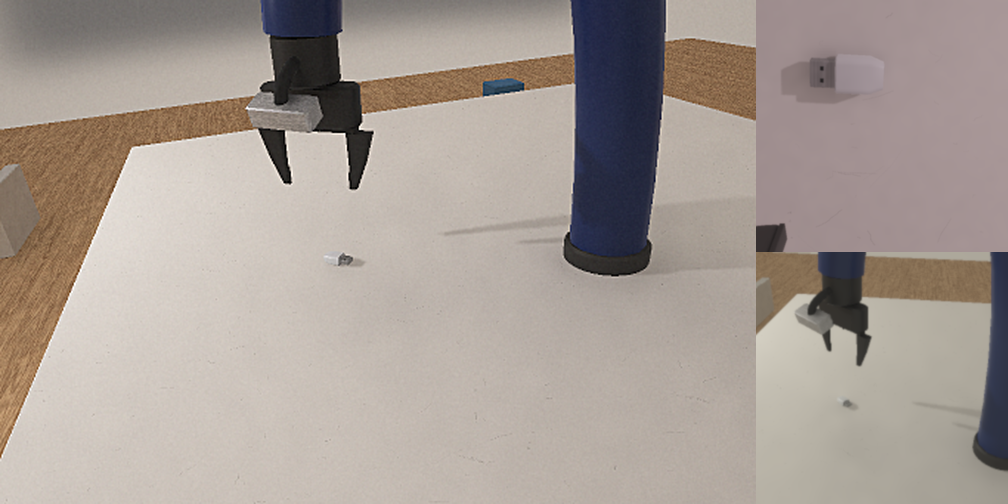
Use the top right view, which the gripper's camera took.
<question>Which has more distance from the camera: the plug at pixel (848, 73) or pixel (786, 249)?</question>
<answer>Pixel (786, 249).</answer>
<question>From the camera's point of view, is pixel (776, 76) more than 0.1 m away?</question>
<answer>Yes.</answer>
